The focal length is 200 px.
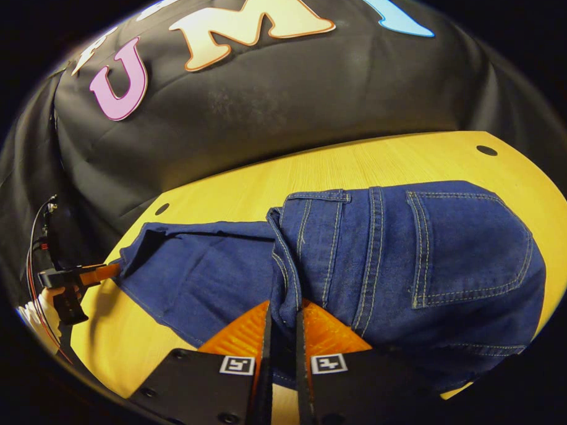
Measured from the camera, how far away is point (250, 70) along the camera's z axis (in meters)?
0.307

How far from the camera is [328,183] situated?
32.7cm

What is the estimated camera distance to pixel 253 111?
37.6 centimetres

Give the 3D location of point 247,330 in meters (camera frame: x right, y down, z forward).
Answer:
(-0.022, 0.079, 0.097)

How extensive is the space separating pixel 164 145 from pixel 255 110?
10.56 inches

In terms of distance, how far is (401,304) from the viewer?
10.5 centimetres

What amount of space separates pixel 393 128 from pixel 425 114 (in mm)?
98

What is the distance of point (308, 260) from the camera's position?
0.149 metres

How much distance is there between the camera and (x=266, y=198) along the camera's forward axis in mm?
344

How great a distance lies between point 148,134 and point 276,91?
0.357 m

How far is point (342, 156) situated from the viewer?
0.390 metres

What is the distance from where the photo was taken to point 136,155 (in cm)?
44.4

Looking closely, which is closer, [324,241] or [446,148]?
[324,241]

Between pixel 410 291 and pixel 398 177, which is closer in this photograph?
pixel 410 291

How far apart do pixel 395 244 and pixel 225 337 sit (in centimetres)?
13.8

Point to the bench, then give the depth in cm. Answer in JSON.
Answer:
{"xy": [324, 170], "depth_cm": 36.6}

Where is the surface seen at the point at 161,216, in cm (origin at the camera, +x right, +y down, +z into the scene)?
(-31.9, 0.9, 44.7)
